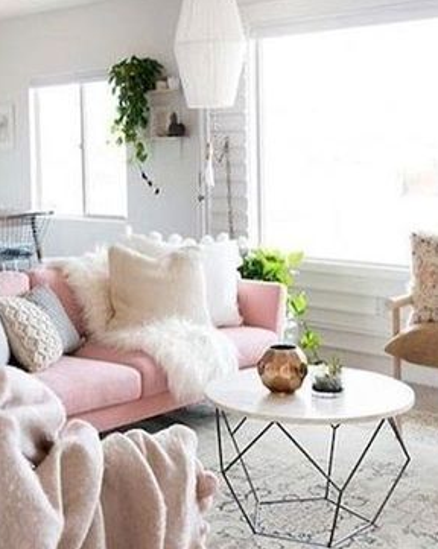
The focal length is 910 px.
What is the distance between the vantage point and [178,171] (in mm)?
7331

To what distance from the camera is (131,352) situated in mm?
4076

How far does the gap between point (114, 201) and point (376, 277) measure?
3.34 meters

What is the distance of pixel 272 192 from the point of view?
19.8 feet

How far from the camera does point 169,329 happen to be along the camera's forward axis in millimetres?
4186

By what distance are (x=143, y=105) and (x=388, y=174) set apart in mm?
2553

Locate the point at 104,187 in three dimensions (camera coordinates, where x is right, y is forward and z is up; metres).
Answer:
(-1.04, 8.19, 0.79)

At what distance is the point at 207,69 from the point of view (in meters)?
5.05

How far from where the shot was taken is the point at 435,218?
17.6 ft

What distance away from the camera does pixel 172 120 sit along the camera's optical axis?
7.20 metres

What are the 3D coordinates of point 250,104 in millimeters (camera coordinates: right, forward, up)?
(206, 5973, 1128)

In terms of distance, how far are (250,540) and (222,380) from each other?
63cm

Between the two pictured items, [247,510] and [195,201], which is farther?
[195,201]

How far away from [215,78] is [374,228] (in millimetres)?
1378

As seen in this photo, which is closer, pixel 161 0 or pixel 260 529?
pixel 260 529

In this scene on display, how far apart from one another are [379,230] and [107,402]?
2419mm

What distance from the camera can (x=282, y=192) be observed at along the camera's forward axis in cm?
600

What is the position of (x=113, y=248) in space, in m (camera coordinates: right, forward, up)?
(-0.52, 4.46, 0.13)

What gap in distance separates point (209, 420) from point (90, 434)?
2.65 metres

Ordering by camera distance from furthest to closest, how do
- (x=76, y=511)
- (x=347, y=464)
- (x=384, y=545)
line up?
1. (x=347, y=464)
2. (x=384, y=545)
3. (x=76, y=511)

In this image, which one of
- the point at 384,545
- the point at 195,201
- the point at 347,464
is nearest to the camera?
the point at 384,545

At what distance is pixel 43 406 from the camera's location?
1905 millimetres

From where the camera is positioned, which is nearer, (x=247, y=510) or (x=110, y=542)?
(x=110, y=542)
